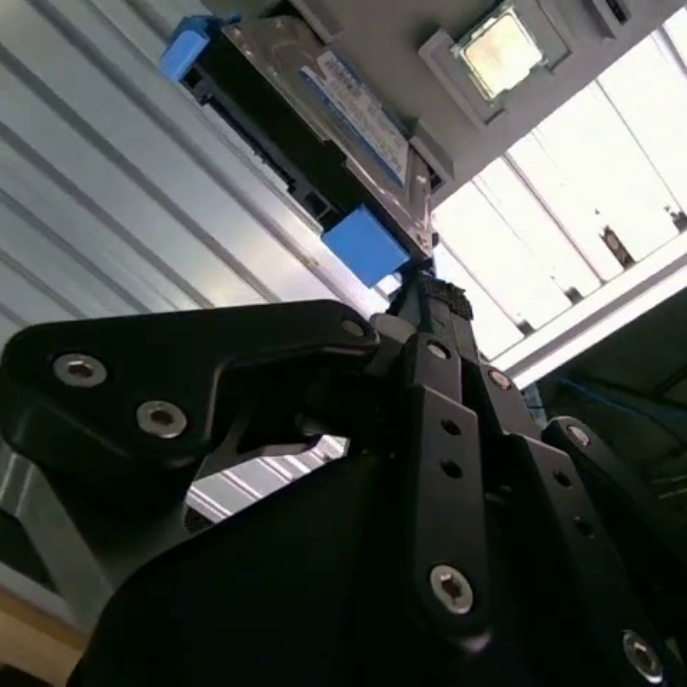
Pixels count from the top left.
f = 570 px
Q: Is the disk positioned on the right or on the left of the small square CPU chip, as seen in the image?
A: left
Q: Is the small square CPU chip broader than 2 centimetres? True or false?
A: true
